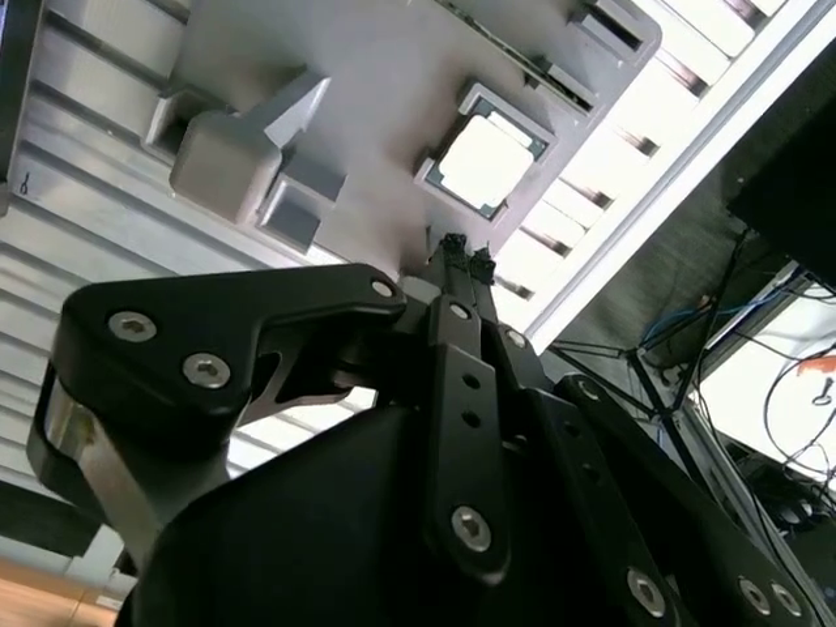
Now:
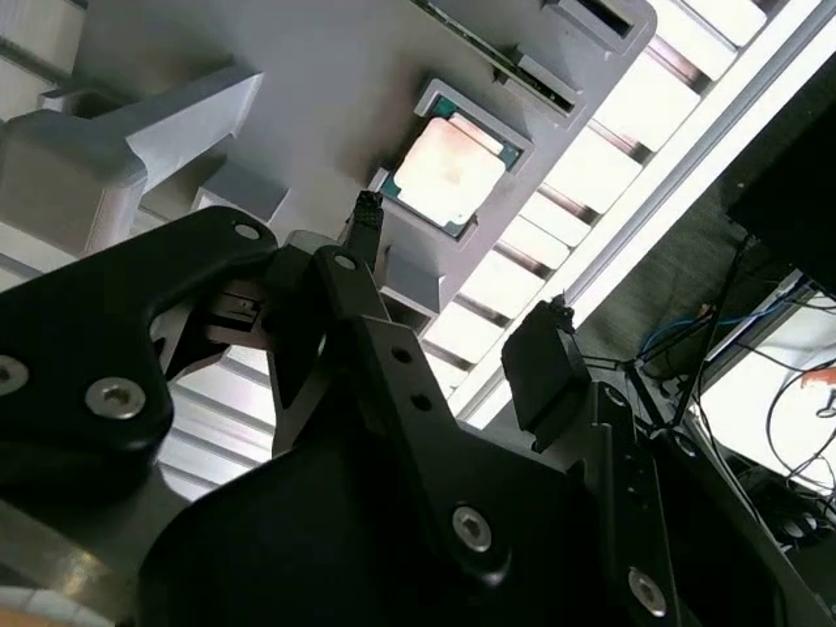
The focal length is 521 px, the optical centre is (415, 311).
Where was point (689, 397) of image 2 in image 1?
[688, 384]
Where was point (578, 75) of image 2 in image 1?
[595, 80]
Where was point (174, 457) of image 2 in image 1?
hidden
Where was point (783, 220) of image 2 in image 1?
[780, 213]
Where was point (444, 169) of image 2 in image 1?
[482, 159]
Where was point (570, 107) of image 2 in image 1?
[589, 108]
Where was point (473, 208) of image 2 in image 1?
[505, 193]
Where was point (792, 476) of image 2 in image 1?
[788, 462]
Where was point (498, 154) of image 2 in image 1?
[527, 147]
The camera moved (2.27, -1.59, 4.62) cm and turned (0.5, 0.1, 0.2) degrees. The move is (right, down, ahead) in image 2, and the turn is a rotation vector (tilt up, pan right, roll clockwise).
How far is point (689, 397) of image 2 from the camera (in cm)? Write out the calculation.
In image 1: (688, 384)
Lens distortion: small
Corrected for the turn = (688, 384) rotated by (-0.5, -0.1, -0.2) degrees = (687, 388)
Parallax in y = 388 − 397 = -9 px, too small to triangulate
Estimated depth ≈ 105.7 cm
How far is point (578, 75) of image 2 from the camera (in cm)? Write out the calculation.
In image 1: (595, 80)
Lens distortion: small
Corrected for the turn = (595, 80) rotated by (-0.5, -0.1, -0.2) degrees = (593, 85)
Parallax in x = 593 − 578 = 15 px
Pixels from centre = 593 − 415 = 178 px
Depth = (focal length × move right − pixels from centre × move ahead) ÷ parallax = (521 × 2.27 − 178 × 4.62) ÷ 15 = (1182.67 − 822.36) ÷ 15 = 360.31 ÷ 15 = 24.0 cm
